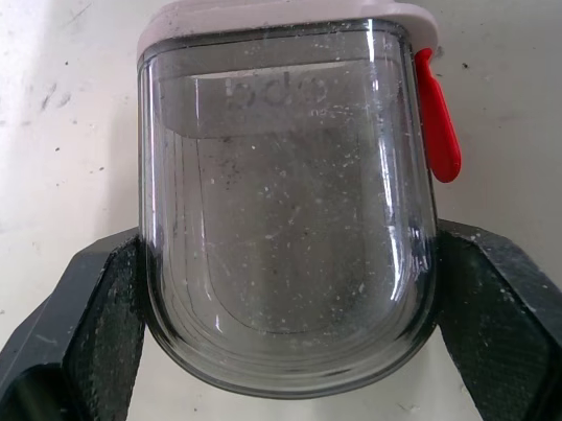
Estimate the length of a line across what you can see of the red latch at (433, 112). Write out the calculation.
True span ≈ 3.2 cm
Edges: (418, 53), (451, 182)
Span in the image = √((451 - 418)² + (182 - 53)²) = 133 px
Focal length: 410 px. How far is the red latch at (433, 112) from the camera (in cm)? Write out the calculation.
Depth = focal length · true span / span in the image = 410 · 3.2 / 133 = 9.9 cm
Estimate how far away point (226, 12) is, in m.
0.091
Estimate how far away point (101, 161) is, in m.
0.150
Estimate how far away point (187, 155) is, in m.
0.090
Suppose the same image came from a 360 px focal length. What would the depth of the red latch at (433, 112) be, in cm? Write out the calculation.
Depth = focal length · true span / span in the image = 360 · 3.2 / 133 = 8.7 cm
